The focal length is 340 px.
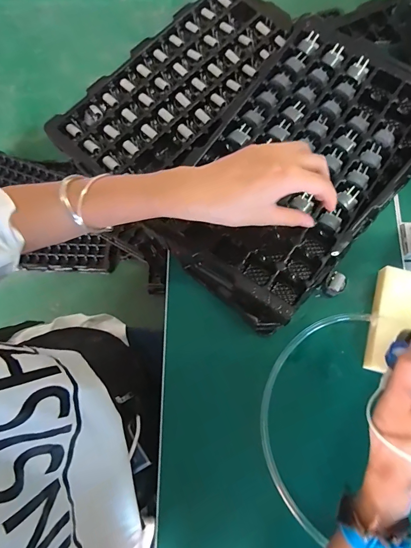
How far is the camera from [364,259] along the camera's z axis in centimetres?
41.4

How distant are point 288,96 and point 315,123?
4.9 cm

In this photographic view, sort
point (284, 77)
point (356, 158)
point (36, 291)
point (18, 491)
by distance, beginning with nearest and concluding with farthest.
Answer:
1. point (18, 491)
2. point (356, 158)
3. point (284, 77)
4. point (36, 291)

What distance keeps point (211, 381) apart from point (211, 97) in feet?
1.234

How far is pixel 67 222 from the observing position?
0.350 metres

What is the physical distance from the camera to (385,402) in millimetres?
286

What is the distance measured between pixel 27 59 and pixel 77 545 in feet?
5.952

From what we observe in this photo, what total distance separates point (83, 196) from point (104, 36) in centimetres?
160.7

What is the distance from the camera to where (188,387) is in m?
0.440

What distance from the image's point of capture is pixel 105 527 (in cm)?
33.2

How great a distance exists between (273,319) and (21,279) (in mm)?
1089

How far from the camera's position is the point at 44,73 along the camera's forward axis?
5.073 ft

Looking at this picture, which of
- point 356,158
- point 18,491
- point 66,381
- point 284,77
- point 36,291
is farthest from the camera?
point 36,291

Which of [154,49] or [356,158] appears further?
[154,49]

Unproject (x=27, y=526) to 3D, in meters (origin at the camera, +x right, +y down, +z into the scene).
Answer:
(-0.119, 0.172, 0.250)

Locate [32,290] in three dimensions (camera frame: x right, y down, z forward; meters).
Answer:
(-0.554, 0.051, 1.184)

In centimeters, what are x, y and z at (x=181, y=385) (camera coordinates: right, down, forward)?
(-2.7, 14.1, 44.1)

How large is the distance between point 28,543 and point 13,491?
0.035 metres

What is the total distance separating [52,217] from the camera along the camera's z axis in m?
0.346

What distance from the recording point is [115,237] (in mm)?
1128

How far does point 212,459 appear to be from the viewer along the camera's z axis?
1.346ft

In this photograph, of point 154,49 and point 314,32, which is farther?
point 154,49

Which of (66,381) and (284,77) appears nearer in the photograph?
(66,381)
